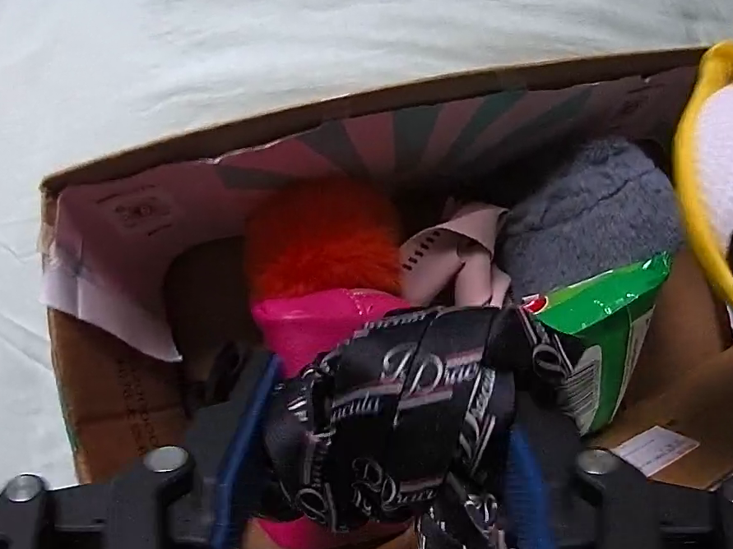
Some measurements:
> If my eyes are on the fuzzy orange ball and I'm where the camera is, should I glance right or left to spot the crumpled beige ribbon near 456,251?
Right.
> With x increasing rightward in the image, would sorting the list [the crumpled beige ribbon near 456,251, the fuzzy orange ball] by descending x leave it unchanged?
Yes.
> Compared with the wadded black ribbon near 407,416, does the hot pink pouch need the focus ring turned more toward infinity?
Yes.
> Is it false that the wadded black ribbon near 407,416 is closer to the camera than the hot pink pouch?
No.
